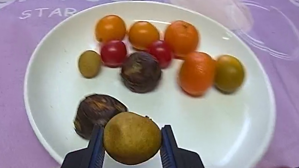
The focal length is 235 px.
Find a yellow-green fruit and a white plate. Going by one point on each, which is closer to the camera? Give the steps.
Yellow-green fruit: pixel (132, 138), depth ≈ 10.6 cm
White plate: pixel (230, 129), depth ≈ 21.8 cm
Compare the depths: 10.6 < 21.8
Closer: yellow-green fruit
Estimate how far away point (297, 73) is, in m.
0.286
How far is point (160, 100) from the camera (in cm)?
23.9
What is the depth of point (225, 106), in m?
0.238
